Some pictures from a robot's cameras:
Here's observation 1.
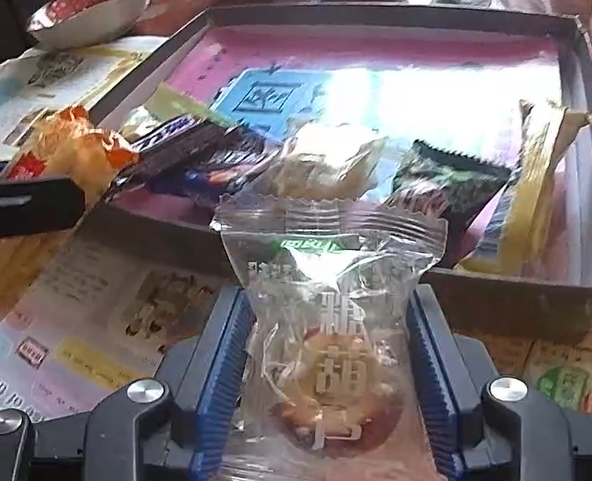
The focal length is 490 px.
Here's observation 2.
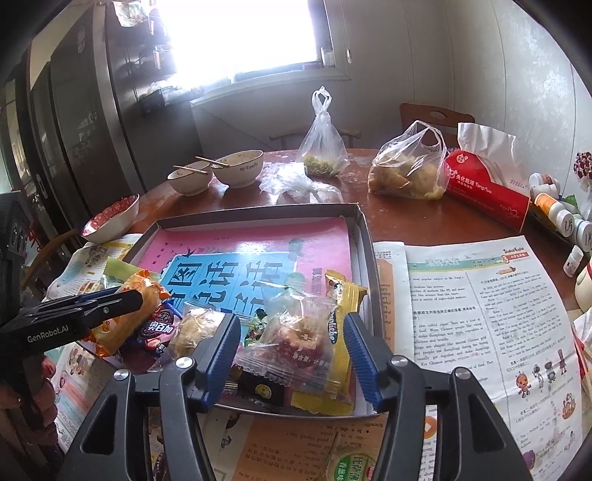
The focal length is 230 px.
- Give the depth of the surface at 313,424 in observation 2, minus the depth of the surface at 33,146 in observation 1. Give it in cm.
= -4
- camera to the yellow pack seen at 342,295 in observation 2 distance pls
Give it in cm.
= 16
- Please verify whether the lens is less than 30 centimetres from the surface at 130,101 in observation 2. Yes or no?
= no
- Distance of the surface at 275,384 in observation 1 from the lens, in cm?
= 10
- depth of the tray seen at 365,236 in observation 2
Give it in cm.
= 22
